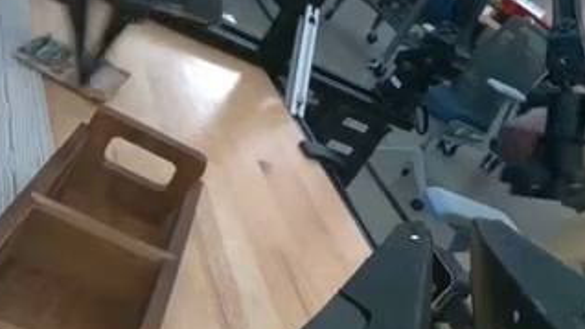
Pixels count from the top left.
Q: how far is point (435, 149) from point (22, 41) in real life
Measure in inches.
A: ~134.6 in
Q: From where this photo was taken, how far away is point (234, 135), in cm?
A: ~58.3 cm
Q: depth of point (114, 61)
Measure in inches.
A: ~22.4 in
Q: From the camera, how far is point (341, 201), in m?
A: ~0.589 m
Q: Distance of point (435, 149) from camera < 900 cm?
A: Yep
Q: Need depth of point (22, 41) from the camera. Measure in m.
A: ~0.512 m
